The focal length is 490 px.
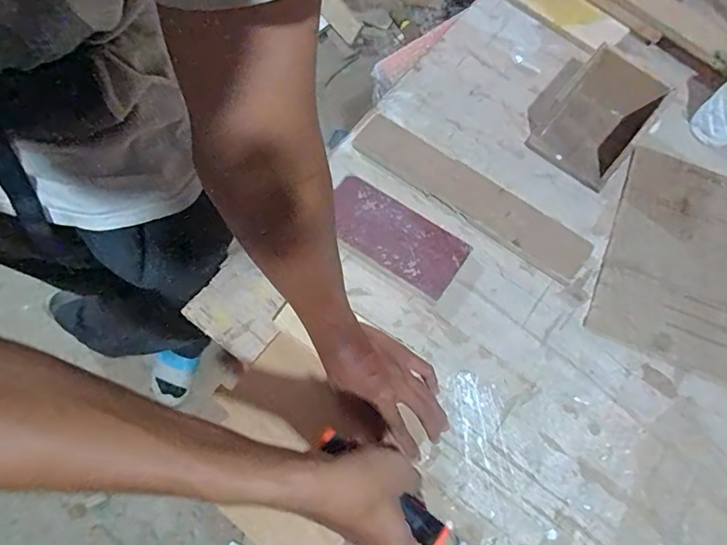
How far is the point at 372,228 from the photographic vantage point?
62.6 cm

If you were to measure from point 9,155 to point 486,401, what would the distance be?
52.6cm

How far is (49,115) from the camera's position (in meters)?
0.41

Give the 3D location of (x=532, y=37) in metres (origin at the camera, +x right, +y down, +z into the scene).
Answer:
(0.273, -0.378, 0.792)

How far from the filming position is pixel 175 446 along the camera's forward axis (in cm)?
29.0

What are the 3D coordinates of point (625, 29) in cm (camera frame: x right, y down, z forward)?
(41.2, -38.2, 77.2)

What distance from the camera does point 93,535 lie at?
108.5 centimetres

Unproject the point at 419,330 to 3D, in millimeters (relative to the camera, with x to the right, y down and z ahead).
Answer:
(68, 71, 601)

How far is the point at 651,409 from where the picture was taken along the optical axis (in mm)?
572

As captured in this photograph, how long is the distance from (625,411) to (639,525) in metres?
0.12

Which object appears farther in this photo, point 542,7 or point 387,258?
point 542,7

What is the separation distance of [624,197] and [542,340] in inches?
9.55

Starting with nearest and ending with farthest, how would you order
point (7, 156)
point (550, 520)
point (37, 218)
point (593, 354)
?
point (7, 156)
point (37, 218)
point (550, 520)
point (593, 354)

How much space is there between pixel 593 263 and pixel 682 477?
0.26m

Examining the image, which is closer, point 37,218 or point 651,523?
point 37,218

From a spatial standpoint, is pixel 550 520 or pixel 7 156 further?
pixel 550 520

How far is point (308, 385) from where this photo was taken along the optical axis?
563 mm

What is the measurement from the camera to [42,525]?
1089mm

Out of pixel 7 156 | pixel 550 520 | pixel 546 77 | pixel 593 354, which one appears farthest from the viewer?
pixel 546 77

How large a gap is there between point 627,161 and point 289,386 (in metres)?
0.54

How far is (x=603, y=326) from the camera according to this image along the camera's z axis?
609mm

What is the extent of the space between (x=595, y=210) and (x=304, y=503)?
21.58 inches

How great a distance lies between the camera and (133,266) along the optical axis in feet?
1.76
